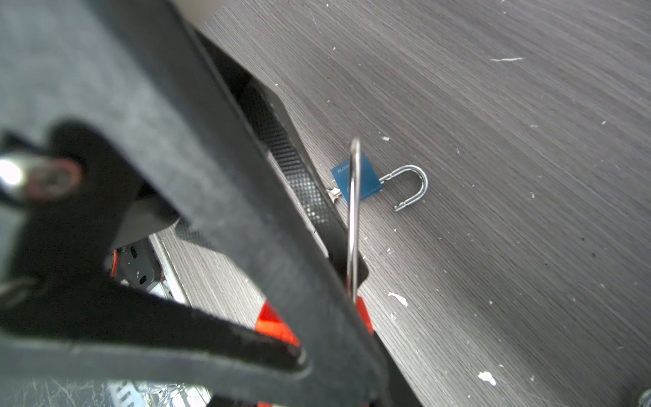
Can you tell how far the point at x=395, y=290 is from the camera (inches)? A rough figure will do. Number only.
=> 8
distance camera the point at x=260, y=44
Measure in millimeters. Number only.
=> 290
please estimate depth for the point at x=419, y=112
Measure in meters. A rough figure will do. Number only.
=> 0.23
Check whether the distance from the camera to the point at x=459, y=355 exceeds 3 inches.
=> Yep
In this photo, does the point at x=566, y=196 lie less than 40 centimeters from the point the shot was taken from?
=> Yep
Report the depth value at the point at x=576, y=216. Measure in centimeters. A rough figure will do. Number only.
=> 18
